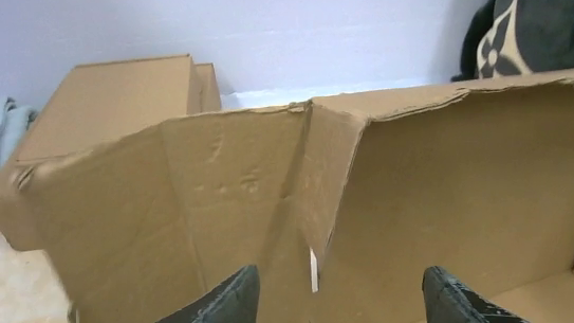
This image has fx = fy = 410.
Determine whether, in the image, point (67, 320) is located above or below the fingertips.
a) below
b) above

a) below

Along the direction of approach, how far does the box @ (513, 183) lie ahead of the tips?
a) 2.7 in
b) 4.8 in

b) 4.8 in

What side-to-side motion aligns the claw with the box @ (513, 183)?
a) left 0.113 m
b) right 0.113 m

b) right 0.113 m

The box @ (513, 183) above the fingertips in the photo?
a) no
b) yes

b) yes

